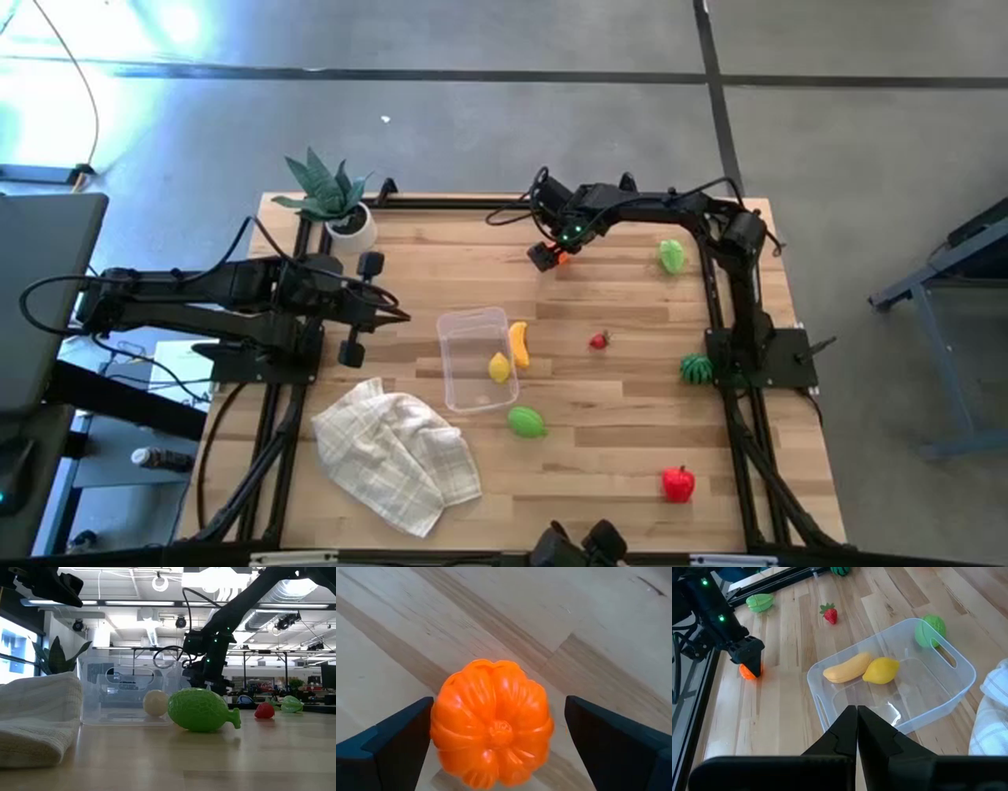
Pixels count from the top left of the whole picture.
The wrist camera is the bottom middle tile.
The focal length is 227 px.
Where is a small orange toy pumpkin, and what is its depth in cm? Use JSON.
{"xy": [491, 723], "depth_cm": 9.2}
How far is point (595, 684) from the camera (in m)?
0.12
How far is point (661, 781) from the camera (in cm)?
5.6
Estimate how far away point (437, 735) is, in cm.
9.2
